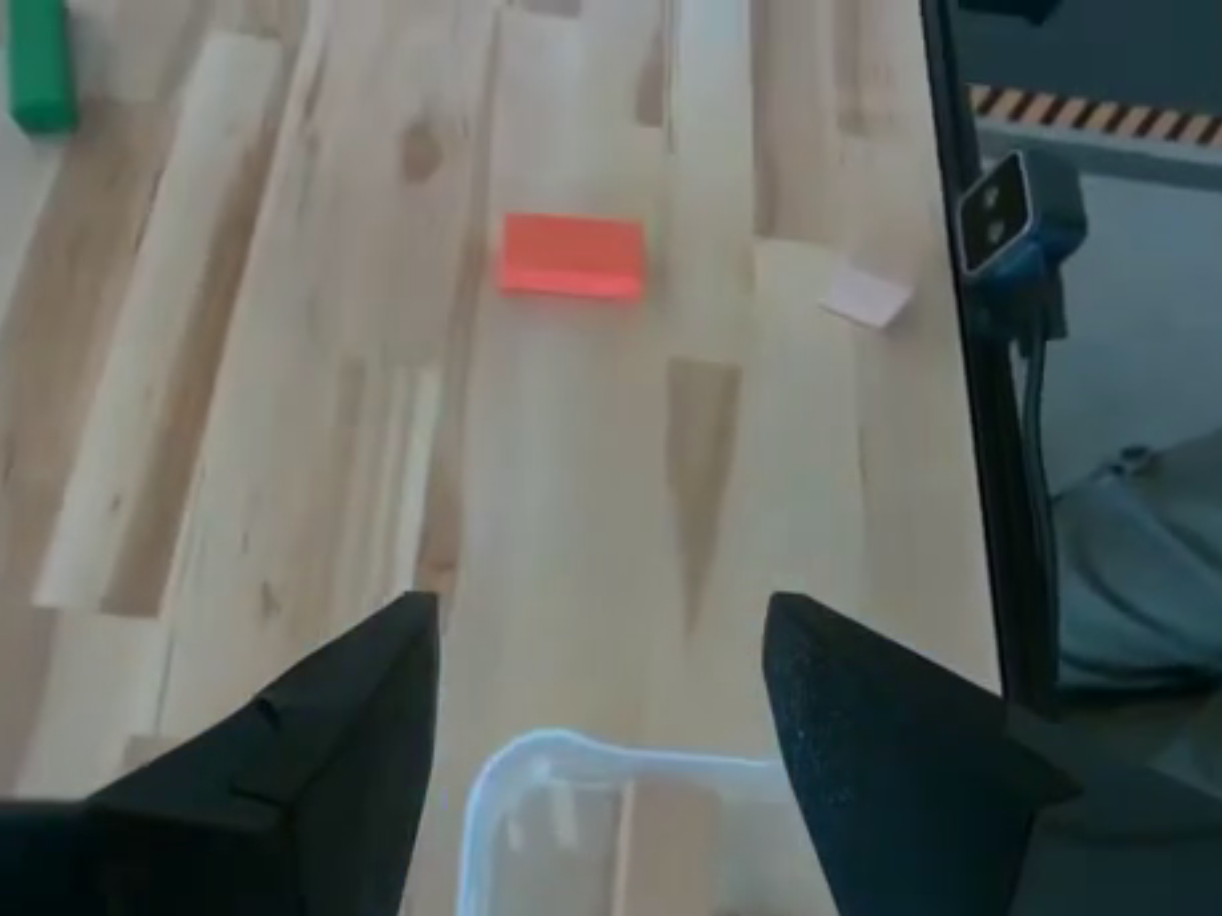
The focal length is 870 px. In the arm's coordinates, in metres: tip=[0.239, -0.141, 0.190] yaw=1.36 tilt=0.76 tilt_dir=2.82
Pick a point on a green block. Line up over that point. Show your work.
Green block: at (38, 49)
Where the gripper would land: (505, 775)
Offset right in the picture ~ -0.210 m
Offset up in the picture ~ 0.299 m
Picture right, in the arm's axes = (cos(yaw), sin(yaw)) = (cos(1.36), sin(1.36)) = (0.209, 0.978)
Picture up, in the arm's axes = (-sin(yaw), cos(yaw)) = (-0.978, 0.209)
Move = offset right * picture right + offset up * picture up = -0.210 * (0.209, 0.978) + 0.299 * (-0.978, 0.209) = (-0.336, -0.143) m
New position = tip + move = (0.239, -0.141) + (-0.336, -0.143) = (-0.097, -0.284) m
Length of the move = sqrt((-0.336)**2 + (-0.143)**2) = 0.365 m
Already lined up (within 0.02 m)? 0.365 >= 0.02, so no
